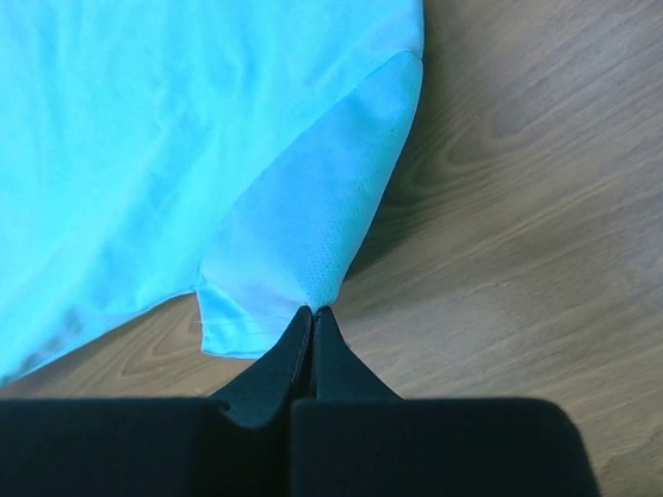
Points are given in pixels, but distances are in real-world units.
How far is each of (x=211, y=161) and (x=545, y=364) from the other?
0.723 feet

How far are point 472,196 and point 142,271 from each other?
0.230 m

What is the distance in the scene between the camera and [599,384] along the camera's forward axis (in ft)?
0.717

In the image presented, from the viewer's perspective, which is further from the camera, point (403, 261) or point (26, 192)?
point (26, 192)

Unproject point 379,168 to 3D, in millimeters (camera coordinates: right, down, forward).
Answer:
(21, -34, 200)

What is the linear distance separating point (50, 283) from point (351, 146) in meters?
0.296

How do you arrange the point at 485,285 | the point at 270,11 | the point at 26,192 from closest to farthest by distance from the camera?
the point at 485,285 < the point at 270,11 < the point at 26,192

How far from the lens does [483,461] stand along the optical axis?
0.100ft

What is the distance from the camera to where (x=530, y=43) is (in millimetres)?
206

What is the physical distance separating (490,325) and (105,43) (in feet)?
0.983

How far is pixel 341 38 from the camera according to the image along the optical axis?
24.0 centimetres

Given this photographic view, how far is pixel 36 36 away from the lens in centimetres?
34.0

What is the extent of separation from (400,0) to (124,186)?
0.216 metres

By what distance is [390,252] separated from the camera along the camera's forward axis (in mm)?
252

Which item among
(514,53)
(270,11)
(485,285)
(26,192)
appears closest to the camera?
(514,53)

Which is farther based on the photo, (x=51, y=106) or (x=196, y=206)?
(x=51, y=106)

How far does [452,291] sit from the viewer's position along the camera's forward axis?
0.792 ft

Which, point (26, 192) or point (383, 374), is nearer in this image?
point (383, 374)

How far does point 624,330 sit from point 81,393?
1.343ft

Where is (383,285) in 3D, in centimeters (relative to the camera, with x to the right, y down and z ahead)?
(2.8, 2.0, 25.8)

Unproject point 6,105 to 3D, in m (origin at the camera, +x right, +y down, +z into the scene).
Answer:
(-0.259, -0.114, 0.371)

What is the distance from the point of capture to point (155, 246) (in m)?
0.322

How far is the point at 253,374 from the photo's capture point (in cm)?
9.1
